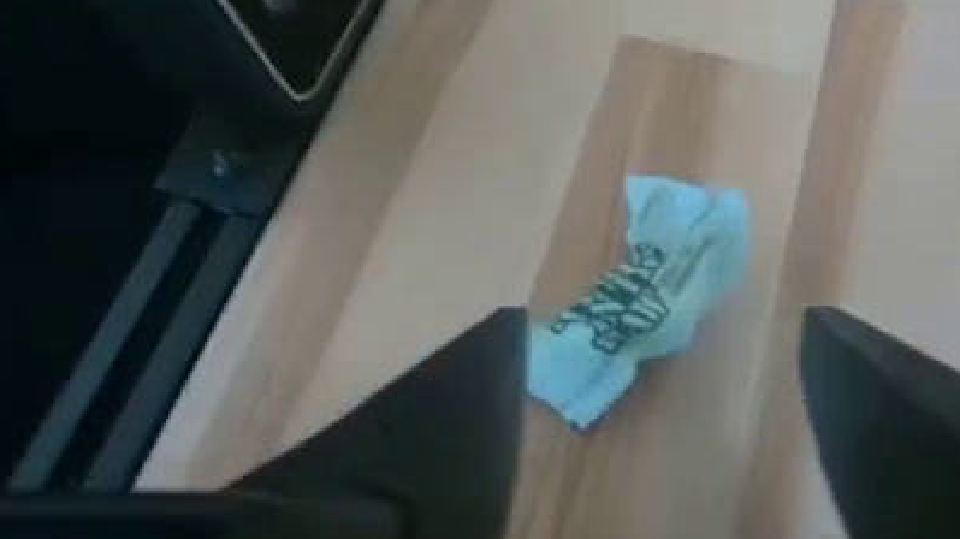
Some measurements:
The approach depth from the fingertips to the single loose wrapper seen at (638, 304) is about 2.1cm.
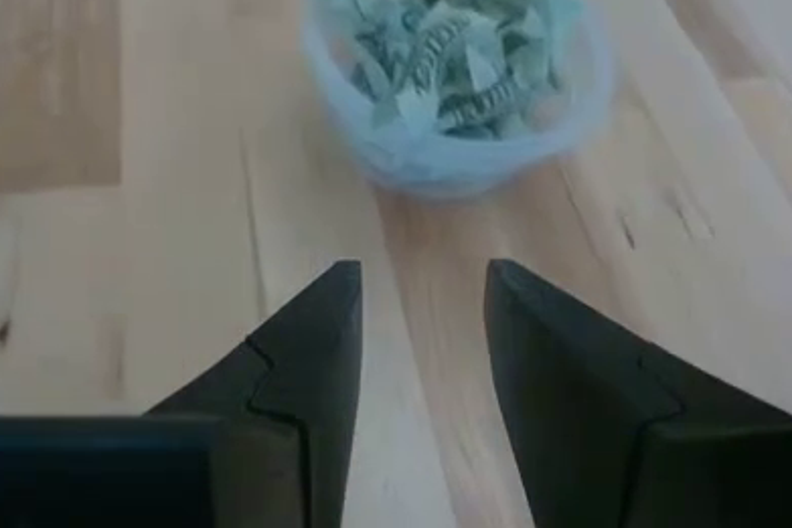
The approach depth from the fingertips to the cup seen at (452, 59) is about 10.1cm.
